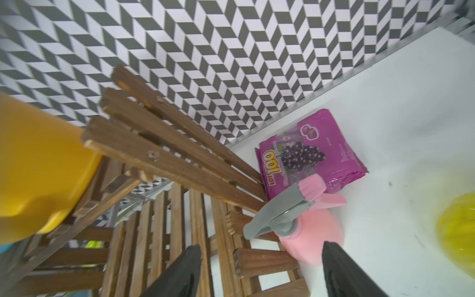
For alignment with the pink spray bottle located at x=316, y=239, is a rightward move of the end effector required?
Yes.
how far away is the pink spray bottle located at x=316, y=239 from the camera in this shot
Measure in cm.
About 19.3 centimetres.
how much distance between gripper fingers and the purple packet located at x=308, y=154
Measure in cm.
About 22.8 centimetres.
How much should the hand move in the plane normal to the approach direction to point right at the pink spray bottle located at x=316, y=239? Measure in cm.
7.2 centimetres to the right, 8.0 centimetres down.
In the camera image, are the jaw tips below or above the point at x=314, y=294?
Above.
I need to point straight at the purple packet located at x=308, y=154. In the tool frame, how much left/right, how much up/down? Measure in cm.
9.8 centimetres to the right, 4.1 centimetres down.
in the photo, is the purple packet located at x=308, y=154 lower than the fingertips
No.
